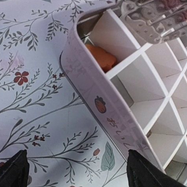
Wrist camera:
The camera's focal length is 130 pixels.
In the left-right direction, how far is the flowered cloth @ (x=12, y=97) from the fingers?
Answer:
left: 6.0 cm
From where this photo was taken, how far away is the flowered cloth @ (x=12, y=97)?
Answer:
11.2 cm
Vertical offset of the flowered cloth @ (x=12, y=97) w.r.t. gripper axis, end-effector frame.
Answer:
up: 3.3 cm
